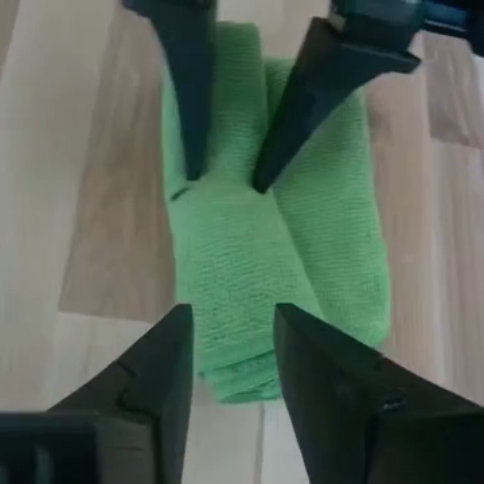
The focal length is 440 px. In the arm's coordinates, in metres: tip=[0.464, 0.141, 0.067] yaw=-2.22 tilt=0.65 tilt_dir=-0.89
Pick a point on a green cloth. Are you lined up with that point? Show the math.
Green cloth: at (285, 246)
Spot straight below the gripper: (183, 338)
Gap right in the picture ≈ 0.045 m
Gap up in the picture ≈ 0.040 m
Picture right, in the arm's axes = (cos(yaw), sin(yaw)) = (cos(-2.22), sin(-2.22)) = (-0.605, -0.797)
Picture up, in the arm's axes = (-sin(yaw), cos(yaw)) = (0.797, -0.605)
Move = gap right × picture right + gap up × picture up = 0.045 × (-0.605, -0.797) + 0.040 × (0.797, -0.605) = (0.005, -0.060) m
Goal = tip + move = (0.464, 0.141) + (0.005, -0.060) = (0.469, 0.081) m
Length of the move = √(0.005² + (-0.060)²) = 0.060 m
Lined up (within 0.02 m)? 0.060 ≥ 0.02, so no
